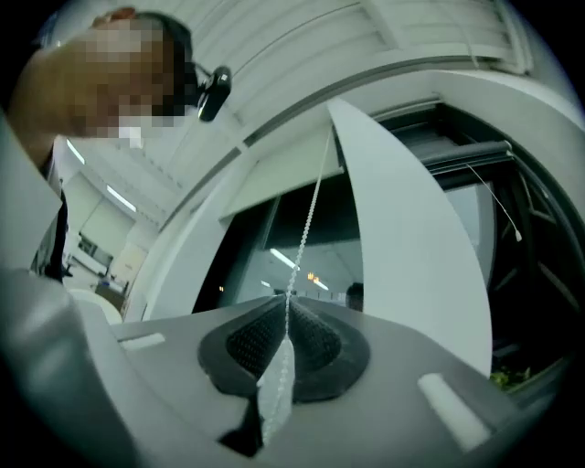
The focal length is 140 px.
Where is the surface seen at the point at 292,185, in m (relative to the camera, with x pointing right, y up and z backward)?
(0.003, 0.181, -0.540)

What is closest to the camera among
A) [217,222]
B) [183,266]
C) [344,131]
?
[344,131]

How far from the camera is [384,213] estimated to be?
11.2cm

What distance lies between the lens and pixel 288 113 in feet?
3.179

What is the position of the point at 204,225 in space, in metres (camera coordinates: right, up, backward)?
(-0.492, 0.025, -0.694)

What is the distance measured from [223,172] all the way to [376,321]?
1.682 meters

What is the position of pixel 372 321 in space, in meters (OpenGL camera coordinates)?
(0.044, -0.051, -0.061)

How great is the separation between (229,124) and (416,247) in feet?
4.973

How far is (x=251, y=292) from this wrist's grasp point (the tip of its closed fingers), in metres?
0.894

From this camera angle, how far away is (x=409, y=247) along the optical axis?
84 mm

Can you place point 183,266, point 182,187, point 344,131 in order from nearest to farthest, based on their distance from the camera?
point 344,131 → point 183,266 → point 182,187

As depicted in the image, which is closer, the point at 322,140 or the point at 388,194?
the point at 388,194

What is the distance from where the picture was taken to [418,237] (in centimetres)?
8.3

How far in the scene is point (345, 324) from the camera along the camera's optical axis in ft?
0.204

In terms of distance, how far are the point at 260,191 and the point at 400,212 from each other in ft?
2.185

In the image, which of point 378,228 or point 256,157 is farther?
point 256,157

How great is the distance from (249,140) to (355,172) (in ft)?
4.633

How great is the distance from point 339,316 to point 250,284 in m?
0.923

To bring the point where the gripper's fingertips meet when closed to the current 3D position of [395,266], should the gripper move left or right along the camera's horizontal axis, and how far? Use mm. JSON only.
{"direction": "right", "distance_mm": 82}

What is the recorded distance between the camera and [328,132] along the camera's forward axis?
693mm

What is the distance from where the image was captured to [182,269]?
551 mm

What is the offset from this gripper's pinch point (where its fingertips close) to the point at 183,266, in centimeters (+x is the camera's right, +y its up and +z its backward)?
(-52.6, -12.7, -45.1)

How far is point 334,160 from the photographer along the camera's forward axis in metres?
0.508

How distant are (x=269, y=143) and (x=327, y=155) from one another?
70.5 centimetres

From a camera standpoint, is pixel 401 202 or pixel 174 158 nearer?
pixel 401 202

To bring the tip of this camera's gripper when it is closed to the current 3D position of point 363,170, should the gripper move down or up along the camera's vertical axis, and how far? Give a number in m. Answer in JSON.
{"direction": "up", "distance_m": 0.130}

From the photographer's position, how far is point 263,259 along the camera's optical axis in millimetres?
1019
